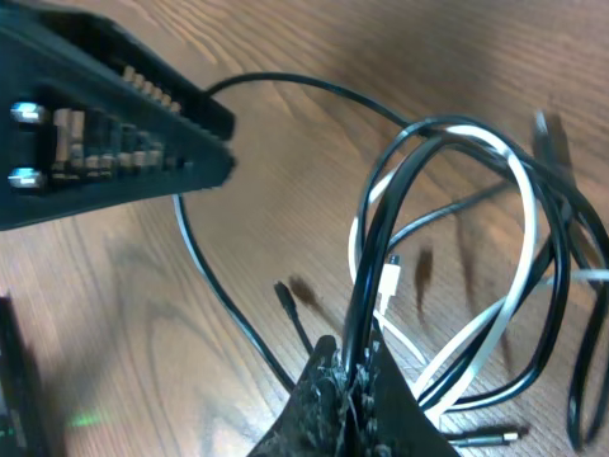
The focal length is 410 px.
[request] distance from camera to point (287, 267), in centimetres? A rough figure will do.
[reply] 31 cm.
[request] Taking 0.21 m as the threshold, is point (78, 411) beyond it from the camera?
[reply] Yep.
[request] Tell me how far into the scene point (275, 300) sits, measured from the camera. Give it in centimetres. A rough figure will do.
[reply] 30 cm.
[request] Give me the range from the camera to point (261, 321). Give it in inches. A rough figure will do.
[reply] 12 in.
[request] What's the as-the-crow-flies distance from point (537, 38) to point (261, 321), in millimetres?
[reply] 266 mm.
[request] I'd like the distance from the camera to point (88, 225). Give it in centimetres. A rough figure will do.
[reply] 48 cm.
